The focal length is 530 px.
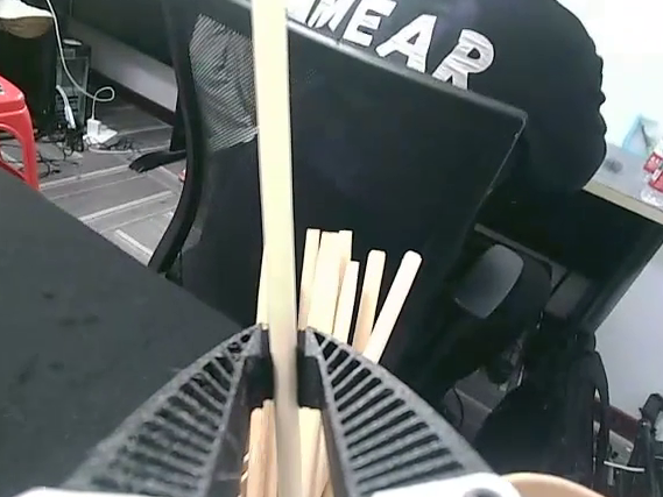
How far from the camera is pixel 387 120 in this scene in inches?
19.43

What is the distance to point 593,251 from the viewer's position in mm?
1093

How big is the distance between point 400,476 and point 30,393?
0.980 ft

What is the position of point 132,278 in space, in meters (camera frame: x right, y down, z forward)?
(-0.155, 0.024, 0.410)

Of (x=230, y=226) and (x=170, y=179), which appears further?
(x=170, y=179)

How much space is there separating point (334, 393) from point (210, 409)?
0.94 inches

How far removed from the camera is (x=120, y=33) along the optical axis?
136.9 cm

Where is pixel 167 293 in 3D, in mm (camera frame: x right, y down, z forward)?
(-127, 35, 407)

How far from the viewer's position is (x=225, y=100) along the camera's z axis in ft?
1.80

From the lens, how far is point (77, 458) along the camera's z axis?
11.44 inches

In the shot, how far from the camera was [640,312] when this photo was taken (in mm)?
1238

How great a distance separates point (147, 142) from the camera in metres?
1.42

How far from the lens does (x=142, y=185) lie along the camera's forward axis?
1255 mm

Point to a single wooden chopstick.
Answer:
(273,155)

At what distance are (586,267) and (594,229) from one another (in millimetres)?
89

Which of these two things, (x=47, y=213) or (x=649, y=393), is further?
(x=649, y=393)

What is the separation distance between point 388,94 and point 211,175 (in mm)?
234

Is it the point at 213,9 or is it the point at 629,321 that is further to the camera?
the point at 629,321
